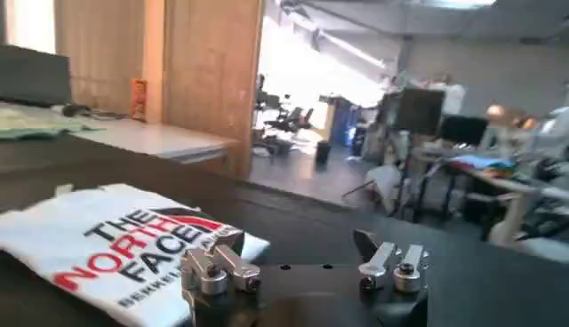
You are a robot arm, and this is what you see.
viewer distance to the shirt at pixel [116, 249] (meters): 0.337
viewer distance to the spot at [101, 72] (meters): 1.923
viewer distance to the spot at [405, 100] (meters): 2.255
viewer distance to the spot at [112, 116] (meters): 1.449
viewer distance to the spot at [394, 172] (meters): 3.467
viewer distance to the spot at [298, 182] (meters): 3.882
